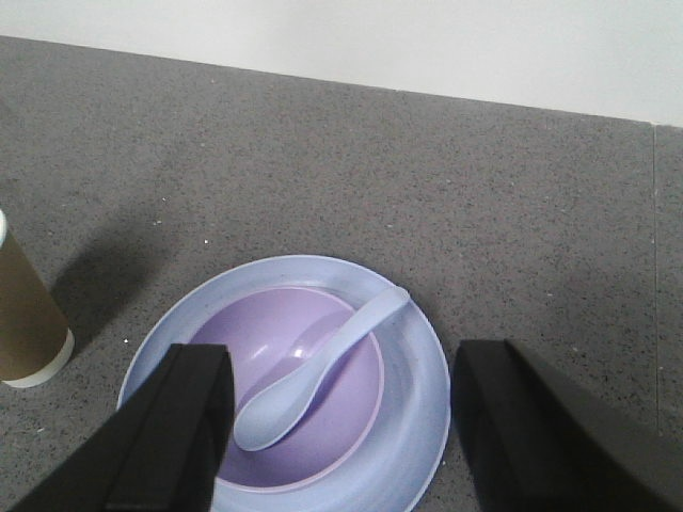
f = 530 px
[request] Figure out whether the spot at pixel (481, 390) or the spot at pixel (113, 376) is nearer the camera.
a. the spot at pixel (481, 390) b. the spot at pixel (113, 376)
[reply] a. the spot at pixel (481, 390)
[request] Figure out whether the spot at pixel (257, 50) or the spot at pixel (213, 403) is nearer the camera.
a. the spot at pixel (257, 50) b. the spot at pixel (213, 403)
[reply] b. the spot at pixel (213, 403)
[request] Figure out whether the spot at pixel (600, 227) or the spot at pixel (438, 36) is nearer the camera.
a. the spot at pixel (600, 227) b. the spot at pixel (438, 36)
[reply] a. the spot at pixel (600, 227)
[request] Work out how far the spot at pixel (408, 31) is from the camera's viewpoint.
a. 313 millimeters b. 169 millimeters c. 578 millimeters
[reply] c. 578 millimeters
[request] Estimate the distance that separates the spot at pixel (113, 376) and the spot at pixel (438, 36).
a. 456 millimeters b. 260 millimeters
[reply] a. 456 millimeters
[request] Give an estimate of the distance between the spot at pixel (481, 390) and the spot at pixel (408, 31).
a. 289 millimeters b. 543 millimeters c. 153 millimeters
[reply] b. 543 millimeters
